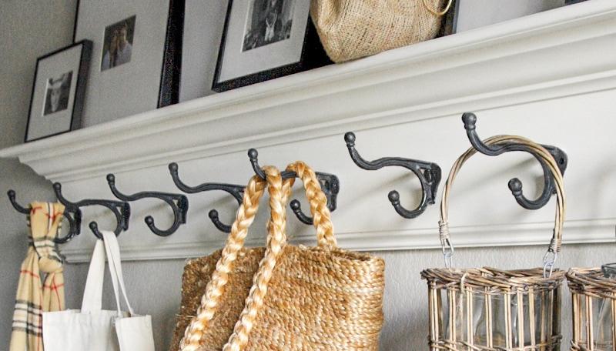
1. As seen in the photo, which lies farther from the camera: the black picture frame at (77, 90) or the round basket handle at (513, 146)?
the black picture frame
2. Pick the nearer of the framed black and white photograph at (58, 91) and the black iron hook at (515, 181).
the black iron hook
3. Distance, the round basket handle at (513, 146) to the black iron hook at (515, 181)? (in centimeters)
4.5 centimeters
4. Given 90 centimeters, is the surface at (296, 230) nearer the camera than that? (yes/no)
no
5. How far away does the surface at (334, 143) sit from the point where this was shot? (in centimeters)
153.0 centimeters
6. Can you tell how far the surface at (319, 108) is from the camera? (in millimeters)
1503 millimeters
